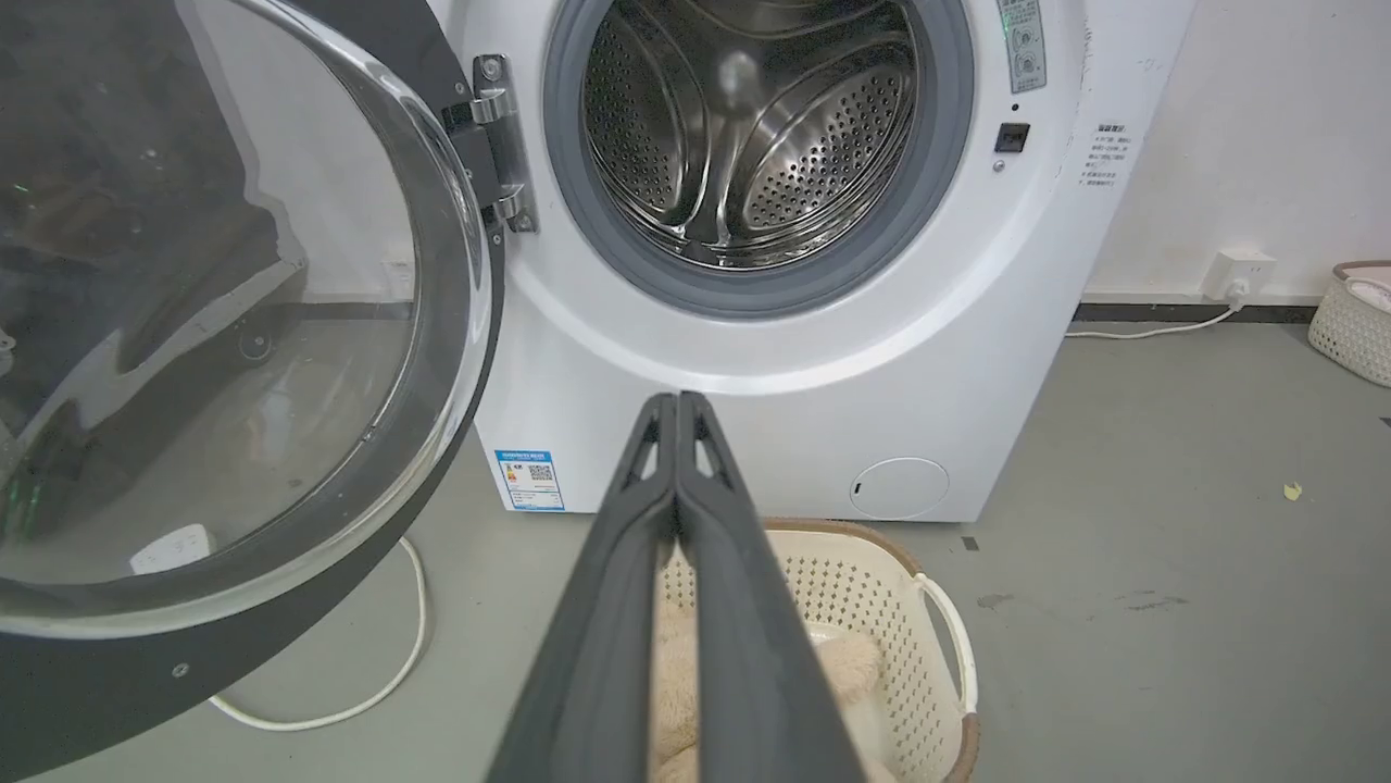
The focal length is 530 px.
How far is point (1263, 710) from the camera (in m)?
0.488
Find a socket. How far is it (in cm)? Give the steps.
Position in the image: (1239, 264)
Edge pixels: (1210, 265), (1262, 288)
Span in pixels = √((1262 - 1210)² + (288 - 265)²) = 57 px
Physical span ≈ 10.5 cm
Distance from the camera = focal length × physical span / span in pixels = 530 × 10.5 / 57 = 97.6 cm
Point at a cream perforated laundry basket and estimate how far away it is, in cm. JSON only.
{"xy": [862, 585], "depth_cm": 52.8}
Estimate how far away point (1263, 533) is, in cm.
65.0
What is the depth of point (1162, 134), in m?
0.844
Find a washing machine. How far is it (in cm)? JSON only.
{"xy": [779, 262], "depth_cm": 52.6}
